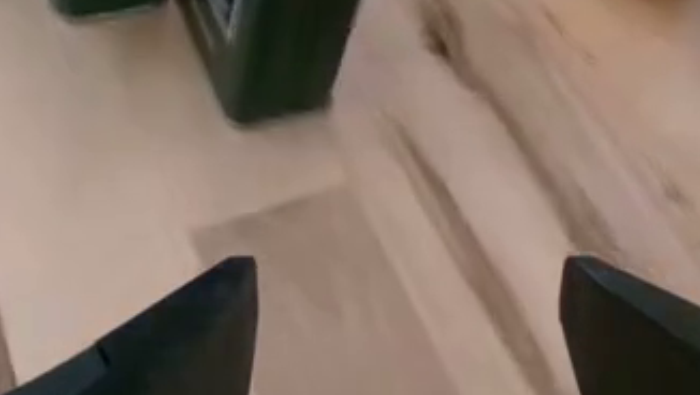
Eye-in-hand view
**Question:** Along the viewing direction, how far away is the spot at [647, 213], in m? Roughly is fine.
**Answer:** 0.20 m.

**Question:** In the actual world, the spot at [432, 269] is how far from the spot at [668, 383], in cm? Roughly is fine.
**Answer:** 10 cm.

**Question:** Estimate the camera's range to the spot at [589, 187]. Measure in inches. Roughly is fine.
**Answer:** 8 in.

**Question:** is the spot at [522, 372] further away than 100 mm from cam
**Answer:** Yes.

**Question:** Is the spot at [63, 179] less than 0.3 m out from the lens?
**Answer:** Yes.

